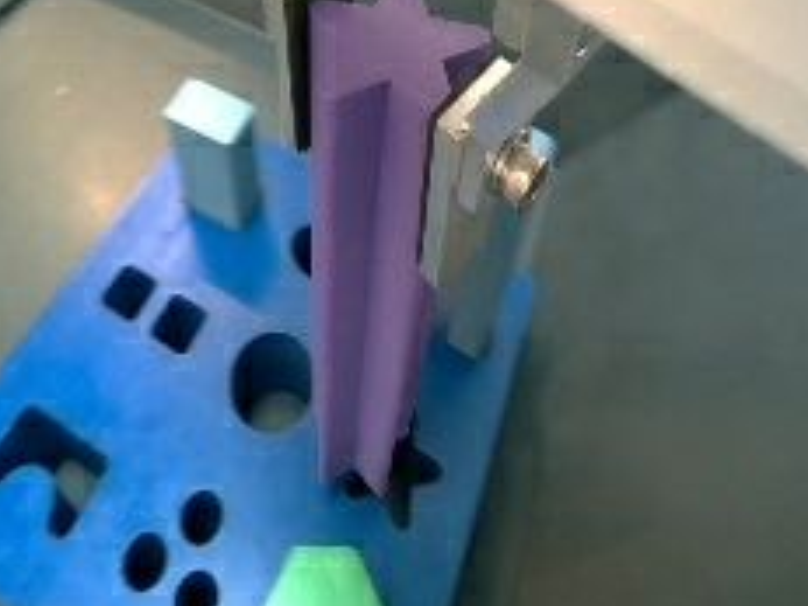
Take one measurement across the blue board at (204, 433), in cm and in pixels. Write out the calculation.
True size: about 22.8 cm
Endpoints: (26, 339), (459, 569)
Apparent size = sqrt((459 - 26)^2 + (569 - 339)^2) = 490 px
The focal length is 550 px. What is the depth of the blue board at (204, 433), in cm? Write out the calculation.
Depth = focal length * true size / apparent size = 550 * 22.8 / 490 = 25.6 cm
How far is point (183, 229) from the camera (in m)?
0.313
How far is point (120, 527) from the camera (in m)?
0.237
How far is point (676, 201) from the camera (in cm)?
30.5
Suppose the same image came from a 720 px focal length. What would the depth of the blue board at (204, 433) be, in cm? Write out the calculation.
Depth = focal length * true size / apparent size = 720 * 22.8 / 490 = 33.5 cm
